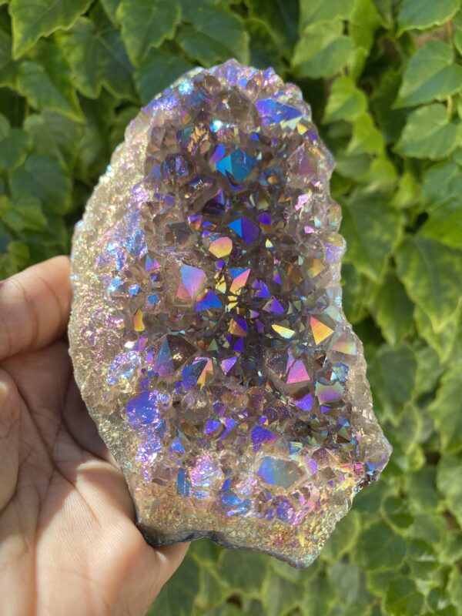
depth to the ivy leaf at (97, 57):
0.466 m
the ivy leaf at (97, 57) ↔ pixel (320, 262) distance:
0.180 m
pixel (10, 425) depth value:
0.400 m
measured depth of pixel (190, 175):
0.368 m
